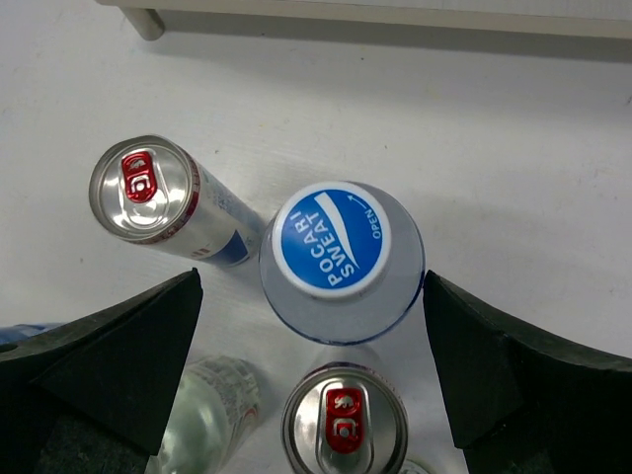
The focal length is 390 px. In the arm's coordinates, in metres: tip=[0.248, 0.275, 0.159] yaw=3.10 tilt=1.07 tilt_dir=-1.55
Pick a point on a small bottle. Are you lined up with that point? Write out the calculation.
Small bottle: at (343, 259)
Spot straight below the gripper: (310, 283)
Error right in the picture ≈ 0.017 m
Error up in the picture ≈ 0.002 m
Picture right, in the arm's axes = (cos(yaw), sin(yaw)) = (cos(3.10), sin(3.10)) = (-0.999, 0.042)
Picture up, in the arm's axes = (-sin(yaw), cos(yaw)) = (-0.042, -0.999)
Move = error right · picture right + error up · picture up = 0.017 · (-0.999, 0.042) + 0.002 · (-0.042, -0.999) = (-0.017, -0.001) m
New position = tip + move = (0.248, 0.275) + (-0.017, -0.001) = (0.231, 0.274) m
Distance to move = √((-0.017)² + (-0.001)²) = 0.017 m
Lined up (within 0.02 m)? 0.017 < 0.02, so yes
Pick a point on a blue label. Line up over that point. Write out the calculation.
Blue label: at (332, 236)
Spot straight below the gripper: (310, 283)
Error right in the picture ≈ 0.015 m
Error up in the picture ≈ 0.008 m
Picture right, in the arm's axes = (cos(yaw), sin(yaw)) = (cos(3.10), sin(3.10)) = (-0.999, 0.042)
Picture up, in the arm's axes = (-sin(yaw), cos(yaw)) = (-0.042, -0.999)
Move = error right · picture right + error up · picture up = 0.015 · (-0.999, 0.042) + 0.008 · (-0.042, -0.999) = (-0.015, -0.007) m
New position = tip + move = (0.248, 0.275) + (-0.015, -0.007) = (0.233, 0.268) m
Distance to move = √((-0.015)² + (-0.007)²) = 0.017 m
Lined up before the move (within 0.02 m)? 0.017 < 0.02, so yes
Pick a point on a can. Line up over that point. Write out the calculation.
Can: at (154, 197)
Spot straight below the gripper: (310, 283)
Error right in the picture ≈ -0.075 m
Error up in the picture ≈ 0.041 m
Picture right, in the arm's axes = (cos(yaw), sin(yaw)) = (cos(3.10), sin(3.10)) = (-0.999, 0.042)
Picture up, in the arm's axes = (-sin(yaw), cos(yaw)) = (-0.042, -0.999)
Move = error right · picture right + error up · picture up = -0.075 · (-0.999, 0.042) + 0.041 · (-0.042, -0.999) = (0.073, -0.044) m
New position = tip + move = (0.248, 0.275) + (0.073, -0.044) = (0.321, 0.231) m
Distance to move = √(0.073² + (-0.044)²) = 0.085 m
Lined up before the move (within 0.02 m)? 0.085 ≥ 0.02, so no
